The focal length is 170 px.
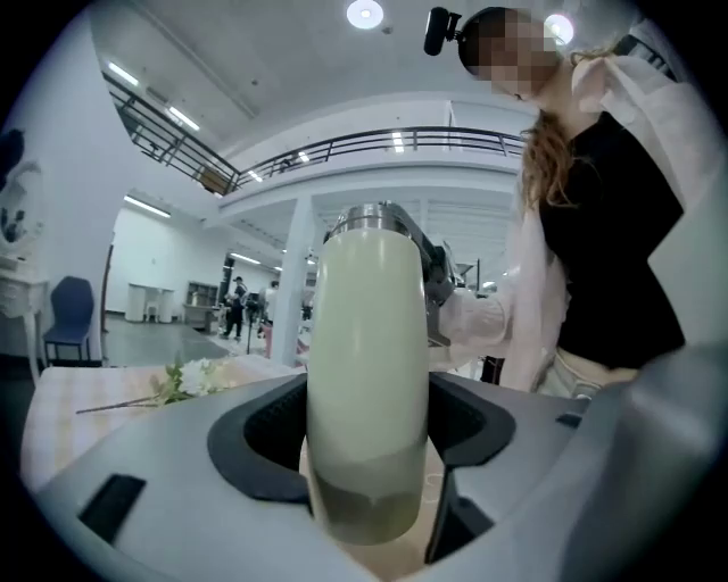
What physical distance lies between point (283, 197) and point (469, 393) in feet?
9.169

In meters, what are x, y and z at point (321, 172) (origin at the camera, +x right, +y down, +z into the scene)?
(-0.558, -1.511, 1.913)

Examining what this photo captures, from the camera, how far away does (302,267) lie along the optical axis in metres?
1.995

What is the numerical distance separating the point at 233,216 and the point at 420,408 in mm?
3867

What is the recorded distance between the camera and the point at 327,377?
0.102 meters

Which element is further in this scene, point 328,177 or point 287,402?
point 328,177

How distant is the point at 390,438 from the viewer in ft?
0.317

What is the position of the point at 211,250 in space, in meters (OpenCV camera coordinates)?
(-4.101, -1.056, 3.623)

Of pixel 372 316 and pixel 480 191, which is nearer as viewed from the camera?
pixel 372 316

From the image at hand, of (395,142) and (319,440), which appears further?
(395,142)

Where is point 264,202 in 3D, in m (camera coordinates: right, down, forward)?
(-1.564, -1.362, 2.289)

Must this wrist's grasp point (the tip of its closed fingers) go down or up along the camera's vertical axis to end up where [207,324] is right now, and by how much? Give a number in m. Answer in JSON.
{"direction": "down", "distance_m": 0.848}

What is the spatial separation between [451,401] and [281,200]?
2.783 m

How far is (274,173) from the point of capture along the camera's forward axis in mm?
2751

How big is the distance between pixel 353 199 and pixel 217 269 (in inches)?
171.91

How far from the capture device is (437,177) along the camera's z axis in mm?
1575

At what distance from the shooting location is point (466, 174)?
1.485 m

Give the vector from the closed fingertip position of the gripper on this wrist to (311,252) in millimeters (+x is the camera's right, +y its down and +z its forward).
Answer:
(-677, -517, 1945)

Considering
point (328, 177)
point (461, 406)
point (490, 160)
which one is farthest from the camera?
point (328, 177)

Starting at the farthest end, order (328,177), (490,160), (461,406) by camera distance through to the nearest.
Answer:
1. (328,177)
2. (490,160)
3. (461,406)

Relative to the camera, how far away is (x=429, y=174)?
1601 millimetres

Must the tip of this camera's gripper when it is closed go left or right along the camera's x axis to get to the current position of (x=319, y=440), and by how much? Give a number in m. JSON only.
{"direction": "left", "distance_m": 0.042}

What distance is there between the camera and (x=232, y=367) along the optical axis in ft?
1.464

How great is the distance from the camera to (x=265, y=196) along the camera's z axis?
2310mm

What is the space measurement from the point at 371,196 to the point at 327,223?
1599 mm

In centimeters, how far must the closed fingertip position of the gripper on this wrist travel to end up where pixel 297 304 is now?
202.1

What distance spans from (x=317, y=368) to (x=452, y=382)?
0.091 m
